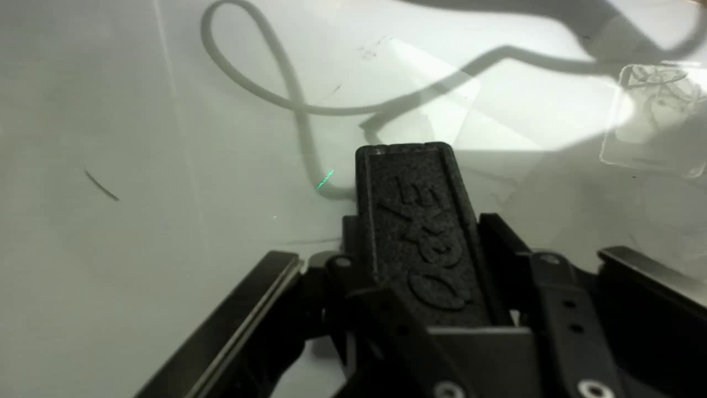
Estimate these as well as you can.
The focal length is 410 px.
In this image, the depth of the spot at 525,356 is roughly 8.8 centimetres.
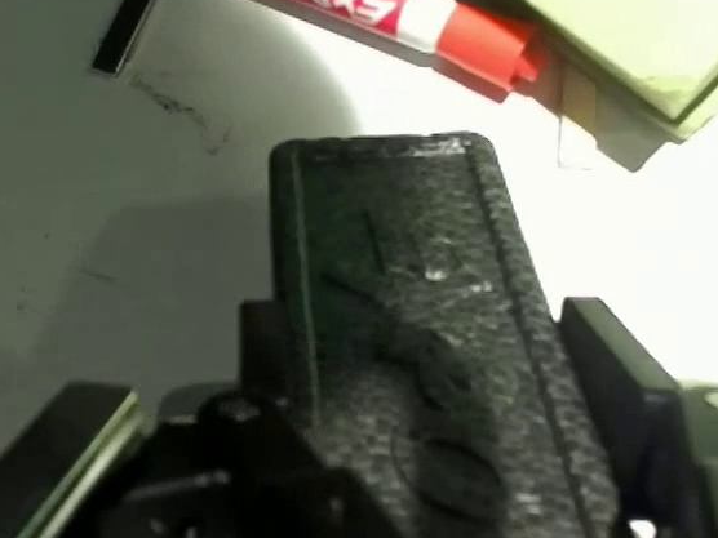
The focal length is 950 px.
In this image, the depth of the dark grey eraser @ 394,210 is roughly 16.9 centimetres.
